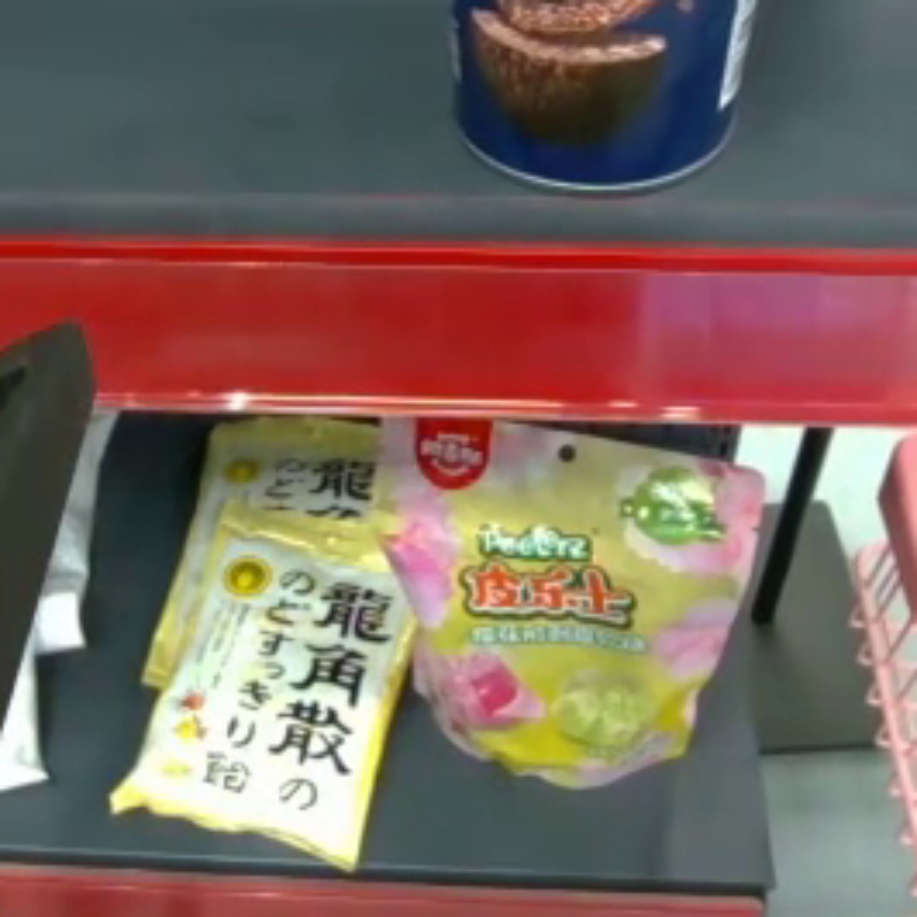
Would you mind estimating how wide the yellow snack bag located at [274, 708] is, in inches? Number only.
4.7

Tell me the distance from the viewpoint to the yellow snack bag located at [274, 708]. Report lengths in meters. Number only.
0.627

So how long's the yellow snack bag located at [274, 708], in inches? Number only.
7.0

